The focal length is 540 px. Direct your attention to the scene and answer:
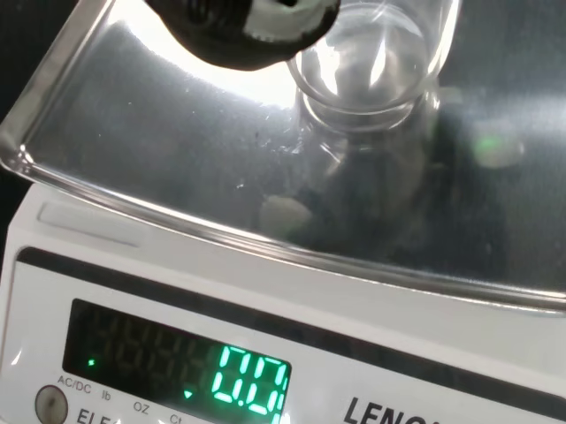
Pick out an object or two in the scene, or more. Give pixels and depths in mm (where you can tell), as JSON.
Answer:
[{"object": "pan", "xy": [150, 132], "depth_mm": 185}, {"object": "beaker", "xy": [371, 79]}]

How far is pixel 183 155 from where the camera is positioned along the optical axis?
18.0 centimetres

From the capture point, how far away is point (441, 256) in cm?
15.8

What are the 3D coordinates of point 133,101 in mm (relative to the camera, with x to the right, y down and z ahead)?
(-53, -39, 190)

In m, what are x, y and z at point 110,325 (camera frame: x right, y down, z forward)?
(-0.057, 0.037, 0.177)

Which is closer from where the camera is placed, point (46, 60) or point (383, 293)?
point (383, 293)

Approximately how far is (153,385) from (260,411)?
36 mm

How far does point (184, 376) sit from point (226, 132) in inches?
3.18

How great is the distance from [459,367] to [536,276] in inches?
1.31

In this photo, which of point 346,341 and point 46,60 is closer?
point 346,341

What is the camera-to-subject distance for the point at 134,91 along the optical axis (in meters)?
0.19

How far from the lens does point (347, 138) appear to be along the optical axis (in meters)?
0.18

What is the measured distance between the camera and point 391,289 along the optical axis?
6.26 inches

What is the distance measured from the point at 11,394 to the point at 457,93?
181 mm

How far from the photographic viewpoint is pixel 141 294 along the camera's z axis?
0.570 ft

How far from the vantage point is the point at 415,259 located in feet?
0.52

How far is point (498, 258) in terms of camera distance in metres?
0.15
